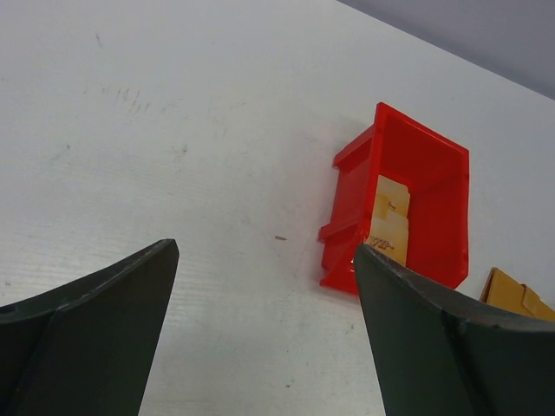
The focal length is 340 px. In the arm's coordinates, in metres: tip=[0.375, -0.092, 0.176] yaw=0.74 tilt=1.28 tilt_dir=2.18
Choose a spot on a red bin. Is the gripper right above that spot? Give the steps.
Red bin: pixel (400, 149)
Where the gripper would land: (196, 293)
Offset right in the picture ≈ 0.194 m
Offset up in the picture ≈ 0.159 m
Picture right, in the arm's axes = (cos(yaw), sin(yaw)) = (cos(0.74), sin(0.74)) = (0.738, 0.674)
Picture up, in the arm's axes = (-sin(yaw), cos(yaw)) = (-0.674, 0.738)
Move = offset right · picture right + offset up · picture up = 0.194 · (0.738, 0.674) + 0.159 · (-0.674, 0.738) = (0.036, 0.248) m
New position = tip + move = (0.375, -0.092) + (0.036, 0.248) = (0.411, 0.156) m
Length of the move = √(0.036² + 0.248²) = 0.251 m
Lined up (within 0.02 m)? 0.251 ≥ 0.02, so no
